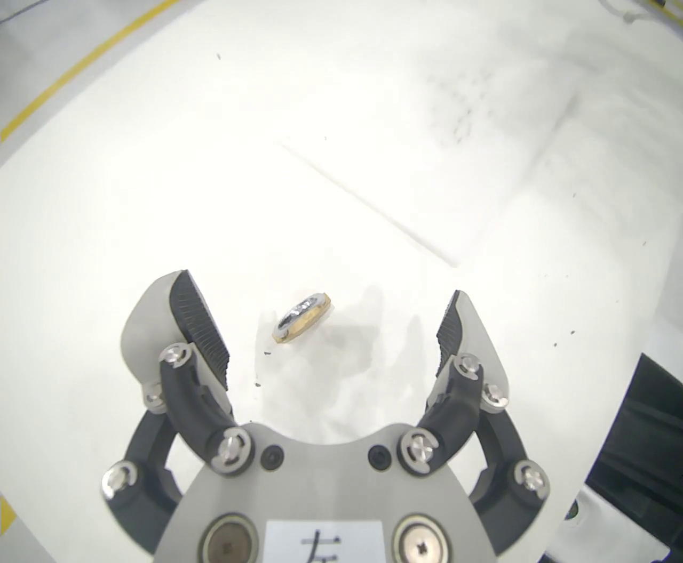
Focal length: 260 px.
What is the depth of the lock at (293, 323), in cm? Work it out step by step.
Physical size ≈ 5.1 cm
Endpoints: (273, 338), (329, 298)
Size in the image = √((329 - 273)² + (338 - 298)²) = 69 px
Depth = focal length × physical size / size in the image = 260 × 5.1 / 69 = 19.2 cm
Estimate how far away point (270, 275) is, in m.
0.208
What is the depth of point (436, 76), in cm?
25.9
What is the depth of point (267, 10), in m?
0.279
